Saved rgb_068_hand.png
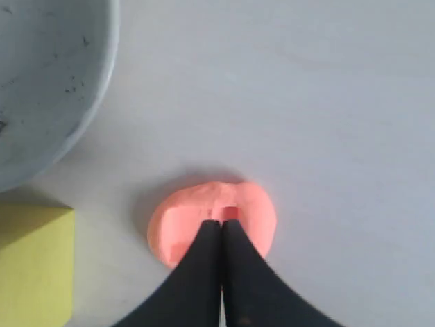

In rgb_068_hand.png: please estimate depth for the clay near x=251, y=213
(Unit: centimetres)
approx. 16.3 centimetres
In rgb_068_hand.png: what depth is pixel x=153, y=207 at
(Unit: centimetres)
approx. 18.1 centimetres
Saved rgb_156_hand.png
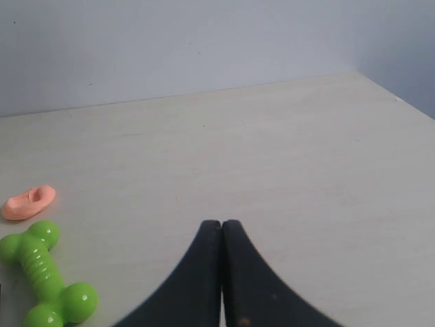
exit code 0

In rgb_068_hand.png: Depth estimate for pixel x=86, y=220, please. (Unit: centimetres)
approx. 18.5 centimetres
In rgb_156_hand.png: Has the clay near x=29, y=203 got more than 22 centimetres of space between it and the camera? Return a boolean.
true
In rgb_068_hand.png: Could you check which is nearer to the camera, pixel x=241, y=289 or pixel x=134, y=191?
pixel x=241, y=289
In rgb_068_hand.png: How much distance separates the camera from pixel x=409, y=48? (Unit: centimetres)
approx. 15.8 centimetres
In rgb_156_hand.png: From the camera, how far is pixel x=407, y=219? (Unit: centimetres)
approx. 36.9 centimetres
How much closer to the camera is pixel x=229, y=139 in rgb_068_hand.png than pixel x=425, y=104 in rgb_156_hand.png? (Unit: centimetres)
64.6 centimetres
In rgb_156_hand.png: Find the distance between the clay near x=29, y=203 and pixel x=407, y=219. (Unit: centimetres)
approx. 43.2 centimetres
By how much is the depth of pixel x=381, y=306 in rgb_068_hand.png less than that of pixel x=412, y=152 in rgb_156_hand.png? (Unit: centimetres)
29.3 centimetres
